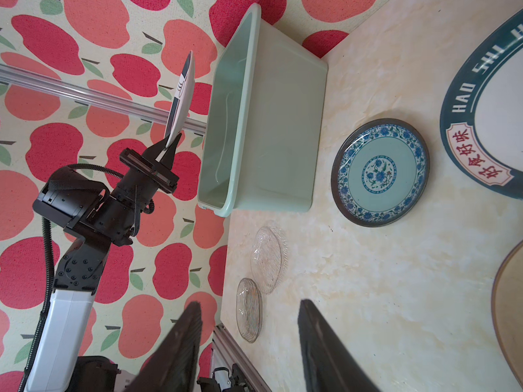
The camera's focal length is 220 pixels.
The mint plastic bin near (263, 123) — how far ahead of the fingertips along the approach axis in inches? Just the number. 12.9
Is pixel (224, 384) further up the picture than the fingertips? no
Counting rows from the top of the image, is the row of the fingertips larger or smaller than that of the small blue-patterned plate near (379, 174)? larger
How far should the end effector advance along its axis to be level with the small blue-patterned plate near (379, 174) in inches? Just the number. 9.4
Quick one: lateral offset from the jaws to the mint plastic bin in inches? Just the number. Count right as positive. 1.2
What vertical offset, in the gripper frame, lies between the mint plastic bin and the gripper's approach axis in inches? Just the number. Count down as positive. -0.3
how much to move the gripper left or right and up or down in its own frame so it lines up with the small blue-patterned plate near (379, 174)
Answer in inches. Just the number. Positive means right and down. (7.8, 1.8)
